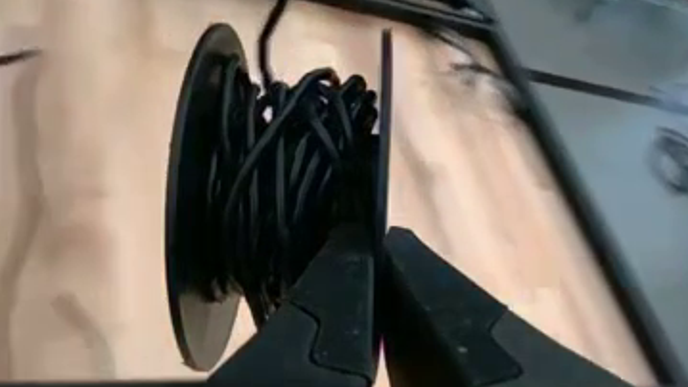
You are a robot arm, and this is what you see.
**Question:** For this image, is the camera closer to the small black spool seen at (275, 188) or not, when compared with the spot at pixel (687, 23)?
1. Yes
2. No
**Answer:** 1.

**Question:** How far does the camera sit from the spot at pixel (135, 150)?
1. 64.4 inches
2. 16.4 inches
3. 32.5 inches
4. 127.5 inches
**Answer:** 2.

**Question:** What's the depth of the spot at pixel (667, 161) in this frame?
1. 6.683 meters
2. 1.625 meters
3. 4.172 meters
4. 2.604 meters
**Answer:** 4.

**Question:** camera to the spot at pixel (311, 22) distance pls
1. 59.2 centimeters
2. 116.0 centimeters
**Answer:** 1.

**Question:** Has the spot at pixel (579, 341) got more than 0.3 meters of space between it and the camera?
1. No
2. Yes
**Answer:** 2.

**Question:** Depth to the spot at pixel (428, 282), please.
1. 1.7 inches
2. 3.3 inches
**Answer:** 2.

